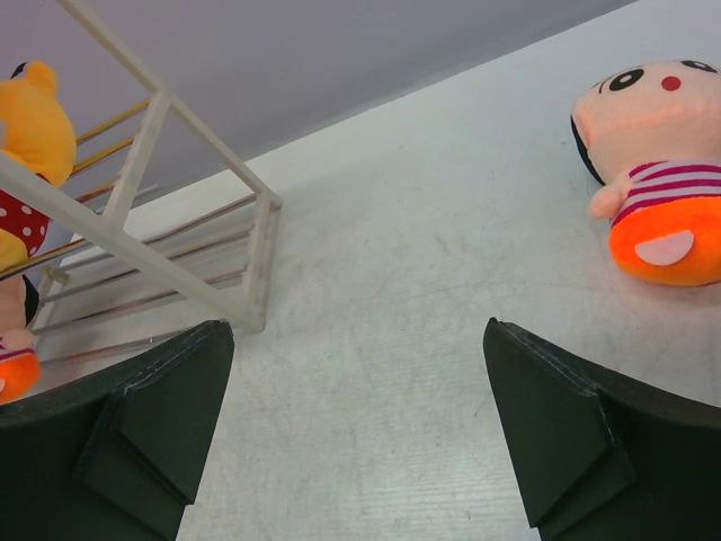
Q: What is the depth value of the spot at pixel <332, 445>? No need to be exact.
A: About 37 centimetres from the camera.
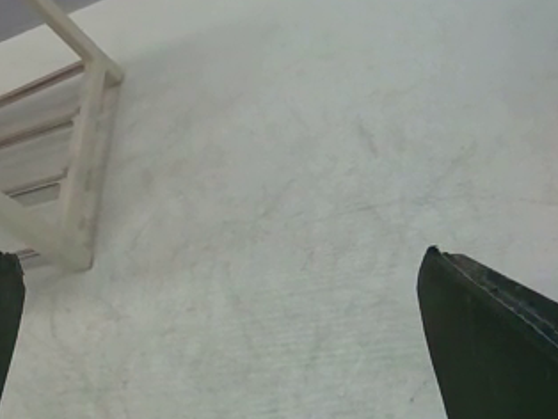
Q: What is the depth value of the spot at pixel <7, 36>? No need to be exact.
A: About 71 centimetres from the camera.
